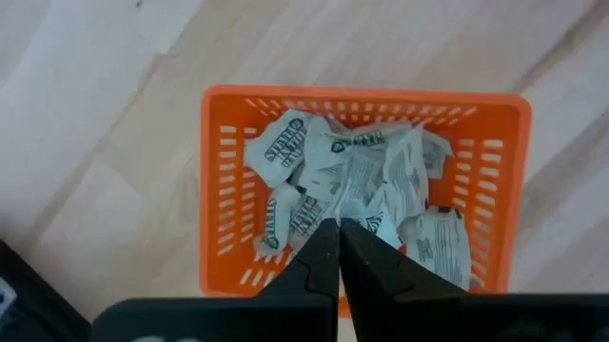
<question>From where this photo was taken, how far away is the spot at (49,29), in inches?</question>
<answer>8.8in</answer>
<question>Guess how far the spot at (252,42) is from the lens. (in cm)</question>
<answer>20.2cm</answer>
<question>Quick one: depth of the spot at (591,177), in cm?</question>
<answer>18.0cm</answer>
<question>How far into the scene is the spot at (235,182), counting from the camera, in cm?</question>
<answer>18.3cm</answer>
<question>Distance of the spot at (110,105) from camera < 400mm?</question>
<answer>yep</answer>
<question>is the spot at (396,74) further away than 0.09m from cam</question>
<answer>yep</answer>
